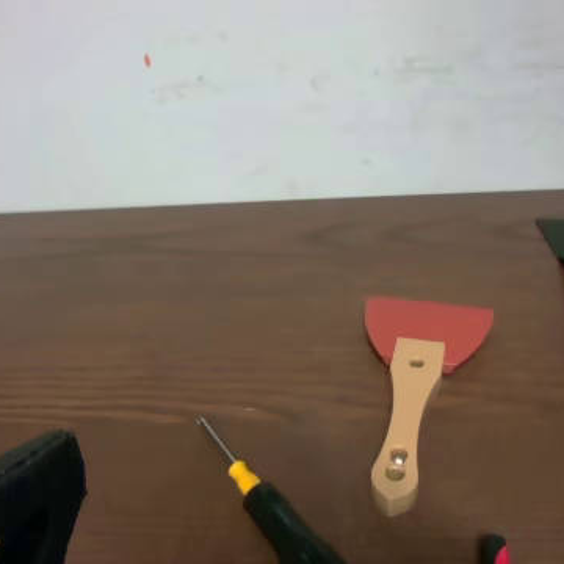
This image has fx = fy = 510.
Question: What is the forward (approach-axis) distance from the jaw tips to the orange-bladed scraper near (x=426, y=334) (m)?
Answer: approx. 0.240 m

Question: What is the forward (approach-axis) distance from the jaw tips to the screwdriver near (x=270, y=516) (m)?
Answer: approx. 0.103 m

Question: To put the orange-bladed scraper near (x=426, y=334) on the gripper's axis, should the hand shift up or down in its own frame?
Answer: down

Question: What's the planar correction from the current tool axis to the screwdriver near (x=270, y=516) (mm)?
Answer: left by 31 mm, down by 141 mm

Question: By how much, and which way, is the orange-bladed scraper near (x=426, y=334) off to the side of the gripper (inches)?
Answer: right by 2.6 in

